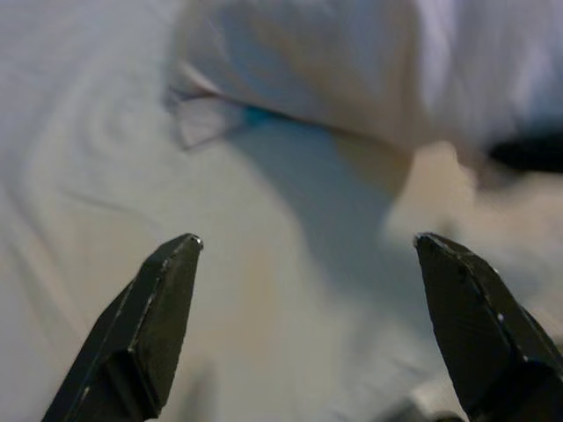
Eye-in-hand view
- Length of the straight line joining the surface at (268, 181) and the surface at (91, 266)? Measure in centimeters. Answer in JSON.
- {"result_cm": 16.4}
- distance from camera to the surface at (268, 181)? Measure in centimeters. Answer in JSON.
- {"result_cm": 32.8}
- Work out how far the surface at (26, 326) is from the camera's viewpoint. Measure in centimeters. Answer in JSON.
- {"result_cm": 27.0}
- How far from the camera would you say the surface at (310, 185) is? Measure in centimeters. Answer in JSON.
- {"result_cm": 32.4}
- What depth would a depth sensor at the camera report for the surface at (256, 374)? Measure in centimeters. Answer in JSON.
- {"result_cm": 25.3}
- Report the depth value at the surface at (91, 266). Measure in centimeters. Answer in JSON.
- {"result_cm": 29.4}
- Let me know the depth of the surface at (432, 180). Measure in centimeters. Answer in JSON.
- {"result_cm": 31.7}
